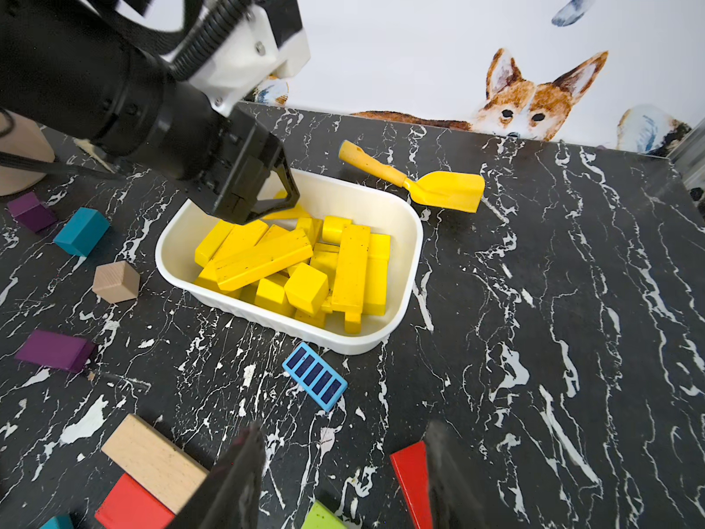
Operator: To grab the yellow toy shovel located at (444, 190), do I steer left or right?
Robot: right
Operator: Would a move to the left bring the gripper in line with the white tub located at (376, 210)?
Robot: no
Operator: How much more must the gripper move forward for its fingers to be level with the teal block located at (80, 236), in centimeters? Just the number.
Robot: 25.8
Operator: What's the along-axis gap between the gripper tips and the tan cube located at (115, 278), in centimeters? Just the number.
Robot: 20.5
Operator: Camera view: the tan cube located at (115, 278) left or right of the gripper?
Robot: left
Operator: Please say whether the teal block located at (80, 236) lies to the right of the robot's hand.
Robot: no
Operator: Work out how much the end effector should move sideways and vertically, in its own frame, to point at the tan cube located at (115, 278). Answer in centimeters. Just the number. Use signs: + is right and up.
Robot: [-23.9, -5.8]
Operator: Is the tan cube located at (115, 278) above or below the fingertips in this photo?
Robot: above
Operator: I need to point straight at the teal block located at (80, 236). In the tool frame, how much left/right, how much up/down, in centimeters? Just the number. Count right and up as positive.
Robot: [-31.0, -3.4]
